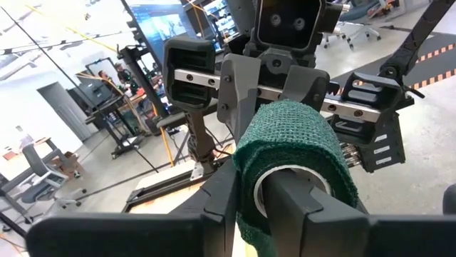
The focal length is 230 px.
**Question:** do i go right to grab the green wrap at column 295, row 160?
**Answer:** Yes.

